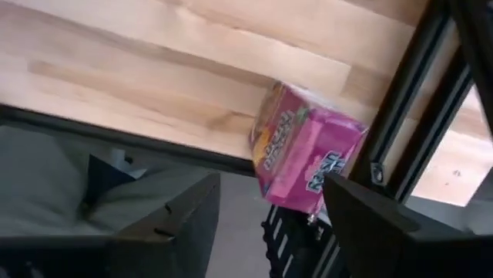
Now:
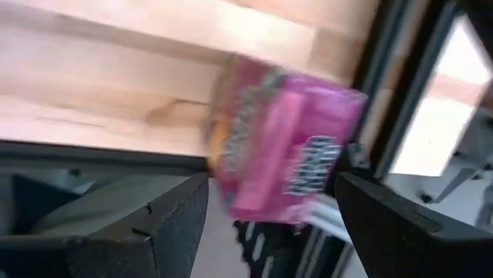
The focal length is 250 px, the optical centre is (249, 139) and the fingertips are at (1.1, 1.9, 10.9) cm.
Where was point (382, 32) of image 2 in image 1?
[408, 72]
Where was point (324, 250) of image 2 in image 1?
[340, 257]
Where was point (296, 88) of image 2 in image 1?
[320, 119]
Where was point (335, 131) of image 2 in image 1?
[345, 149]
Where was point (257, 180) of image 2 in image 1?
[285, 177]
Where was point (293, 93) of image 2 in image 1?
[317, 122]
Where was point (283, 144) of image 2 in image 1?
[307, 155]
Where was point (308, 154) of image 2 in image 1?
[324, 163]
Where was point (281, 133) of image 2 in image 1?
[305, 147]
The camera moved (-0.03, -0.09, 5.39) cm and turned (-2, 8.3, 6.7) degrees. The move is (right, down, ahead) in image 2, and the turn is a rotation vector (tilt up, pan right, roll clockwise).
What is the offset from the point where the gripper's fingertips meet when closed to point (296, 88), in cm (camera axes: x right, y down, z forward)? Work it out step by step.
In image 1: (320, 119)
Lens distortion: small
Corrected for the turn = (320, 119) rotated by (2, -8.3, -6.7) degrees = (279, 105)
Disparity in x = 279 − 296 = -17 px
Pixels from centre = 279 − 249 = 30 px
Depth = (focal length × move right − pixels from centre × move ahead) ÷ disparity = (250 × (-0.03) − 30 × 5.39) ÷ (-17) = (-7.5 − 161.7) ÷ (-17) = -169.2 ÷ (-17) = 10.0 cm
Right of the camera = (x − centre x) × depth ÷ focal length = (296 − 249) × 10.0 ÷ 250 = 1.9 cm
Down from the camera = (y − centre y) × depth ÷ focal length = (88 − 139) × 10.0 ÷ 250 = -2.0 cm
From the fingertips = (right, down, depth) − fingertips = (1.9, -2.0, 10.0) − (1.1, 1.9, 10.9) = (0.8, -3.9, -0.9) cm
If I closed now, would that point be between the fingertips? no
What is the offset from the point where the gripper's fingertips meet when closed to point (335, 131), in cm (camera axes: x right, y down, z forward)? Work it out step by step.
In image 1: (345, 149)
Lens distortion: small
Corrected for the turn = (345, 149) rotated by (2, -8.3, -6.7) degrees = (305, 131)
Disparity in x = 305 − 335 = -30 px
Pixels from centre = 305 − 249 = 56 px
Depth = (focal length × move right − pixels from centre × move ahead) ÷ disparity = (250 × (-0.03) − 56 × 5.39) ÷ (-30) = (-7.5 − 301.84) ÷ (-30) = -309.34 ÷ (-30) = 10.3 cm
Right of the camera = (x − centre x) × depth ÷ focal length = (335 − 249) × 10.3 ÷ 250 = 3.5 cm
Down from the camera = (y − centre y) × depth ÷ focal length = (131 − 139) × 10.3 ÷ 250 = -0.3 cm
From the fingertips = (right, down, depth) − fingertips = (3.5, -0.3, 10.3) − (1.1, 1.9, 10.9) = (2.4, -2.2, -0.6) cm
If I closed now, would that point be between the fingertips? no
